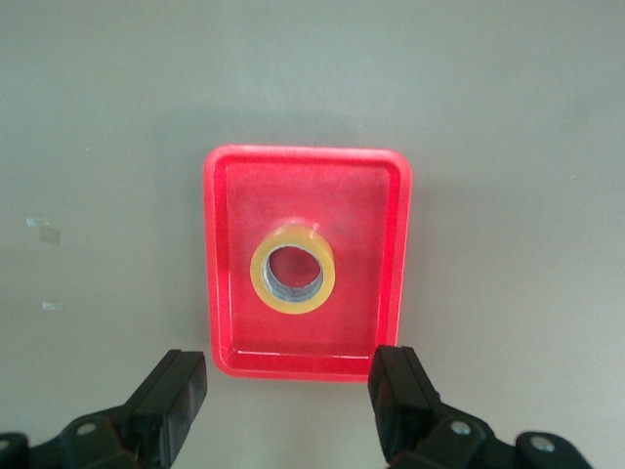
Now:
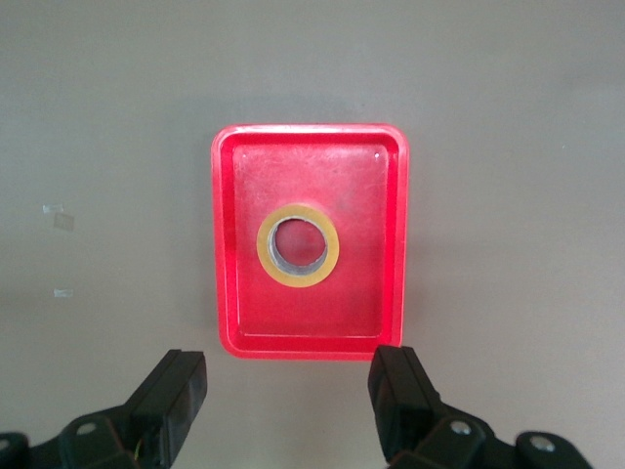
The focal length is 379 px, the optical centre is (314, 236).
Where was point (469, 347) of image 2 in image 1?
[462, 370]
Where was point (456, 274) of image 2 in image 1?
[453, 300]
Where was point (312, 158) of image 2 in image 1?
[309, 180]
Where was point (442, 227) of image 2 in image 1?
[442, 253]
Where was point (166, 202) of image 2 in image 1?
[156, 220]
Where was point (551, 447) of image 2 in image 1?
on the gripper
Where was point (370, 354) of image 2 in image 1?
[363, 377]
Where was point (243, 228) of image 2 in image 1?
[237, 248]
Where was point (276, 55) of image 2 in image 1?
[274, 68]
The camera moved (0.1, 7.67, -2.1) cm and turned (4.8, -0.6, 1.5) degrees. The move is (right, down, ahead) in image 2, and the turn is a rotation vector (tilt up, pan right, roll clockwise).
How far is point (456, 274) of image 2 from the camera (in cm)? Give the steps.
Same point in image 1: (453, 300)
Lens distortion: small
With the camera's turn undone = (453, 300) rotated by (-4.8, 0.6, -1.5) degrees = (462, 330)
Disparity in y = 330 - 274 = 56 px
Pixels from centre = 330 - 236 = 94 px
Depth = (focal length * move down - pixels from centre * move ahead) / disparity = (379 * 7.67 - 94 * (-2.1)) / 56 = (2906.93 - (-197.4)) / 56 = 3104.33 / 56 = 55.4 cm
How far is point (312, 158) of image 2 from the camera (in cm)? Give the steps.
Same point in image 1: (309, 180)
Lens distortion: small
With the camera's turn undone = (309, 180) rotated by (-4.8, 0.6, -1.5) degrees = (312, 212)
Disparity in y = 212 - 158 = 54 px
Pixels from centre = 212 - 236 = -24 px
Depth = (focal length * move down - pixels from centre * move ahead) / disparity = (379 * 7.67 - (-24) * (-2.1)) / 54 = (2906.93 - 50.4) / 54 = 2856.53 / 54 = 52.9 cm
